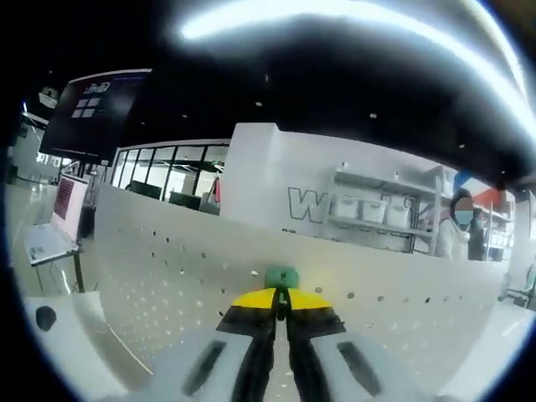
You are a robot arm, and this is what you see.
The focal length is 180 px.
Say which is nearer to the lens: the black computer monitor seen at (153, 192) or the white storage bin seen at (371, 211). The white storage bin is the nearer one.
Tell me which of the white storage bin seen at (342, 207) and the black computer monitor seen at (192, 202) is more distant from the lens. The black computer monitor is deeper.
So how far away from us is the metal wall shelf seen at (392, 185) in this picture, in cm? That's 193.8 cm.
